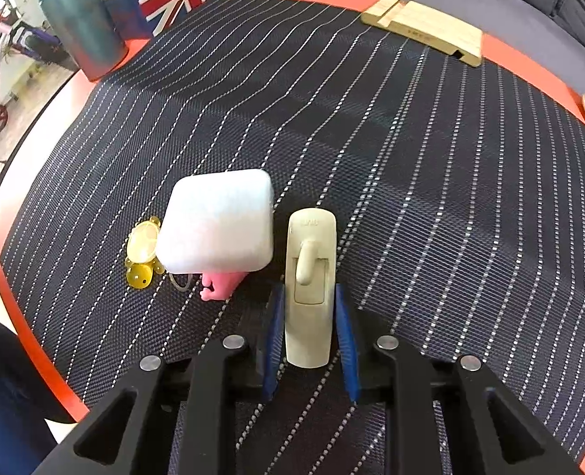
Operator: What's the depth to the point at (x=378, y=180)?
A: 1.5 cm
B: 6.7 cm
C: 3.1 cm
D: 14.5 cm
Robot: D
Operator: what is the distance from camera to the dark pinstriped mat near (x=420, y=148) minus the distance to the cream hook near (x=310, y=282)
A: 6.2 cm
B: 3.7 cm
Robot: B
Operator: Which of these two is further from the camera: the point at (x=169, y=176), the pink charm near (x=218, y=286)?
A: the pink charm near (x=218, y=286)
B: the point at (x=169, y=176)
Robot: B
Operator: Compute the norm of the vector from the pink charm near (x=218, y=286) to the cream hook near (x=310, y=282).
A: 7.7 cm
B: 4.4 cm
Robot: B
